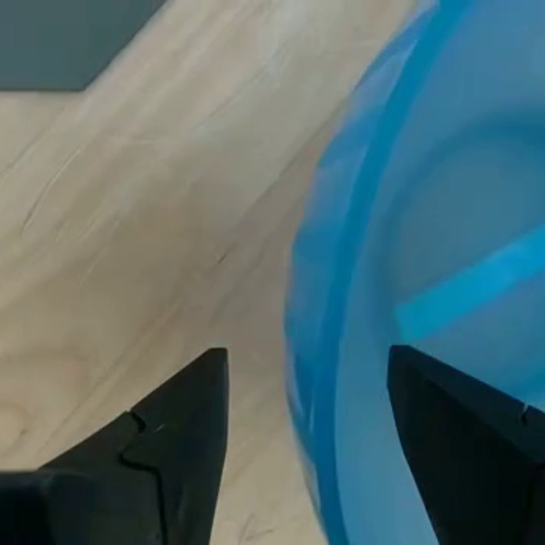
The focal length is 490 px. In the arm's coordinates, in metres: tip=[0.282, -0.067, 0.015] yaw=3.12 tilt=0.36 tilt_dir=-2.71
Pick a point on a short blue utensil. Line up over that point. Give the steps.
Short blue utensil: pixel (506, 264)
Spot straight below the gripper: (266, 329)
Error right in the image ≈ 0.074 m
Error up in the image ≈ 0.016 m
Image right, in the arm's axes = (cos(yaw), sin(yaw)) = (cos(3.12), sin(3.12)) = (-1.000, 0.022)
Image up, in the arm's axes = (-sin(yaw), cos(yaw)) = (-0.022, -1.000)
Move = error right · image right + error up · image up = 0.074 · (-1.000, 0.022) + 0.016 · (-0.022, -1.000) = (-0.074, -0.014) m
New position = tip + move = (0.282, -0.067) + (-0.074, -0.014) = (0.208, -0.081) m
Length of the move = √((-0.074)² + (-0.014)²) = 0.075 m
Lined up before moving (within 0.02 m)? 0.075 ≥ 0.02, so no
